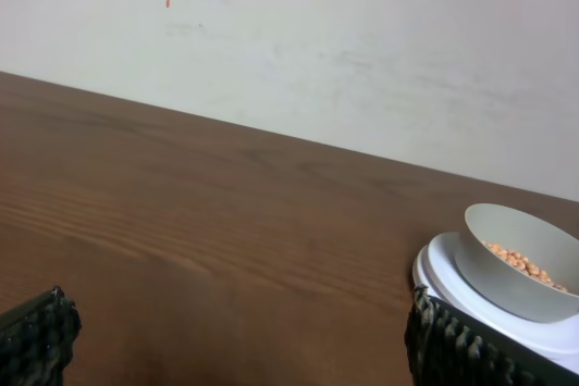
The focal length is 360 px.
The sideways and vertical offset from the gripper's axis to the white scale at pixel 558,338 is 255 millimeters to the right and 161 millimeters down.
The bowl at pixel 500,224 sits 362 millimeters from the gripper's fingertips.
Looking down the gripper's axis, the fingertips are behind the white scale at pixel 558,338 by 132 millimeters.
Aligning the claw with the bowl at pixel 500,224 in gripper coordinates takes 256 millimeters to the right and 113 millimeters down.
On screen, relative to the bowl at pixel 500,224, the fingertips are lower.
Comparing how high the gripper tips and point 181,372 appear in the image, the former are higher.
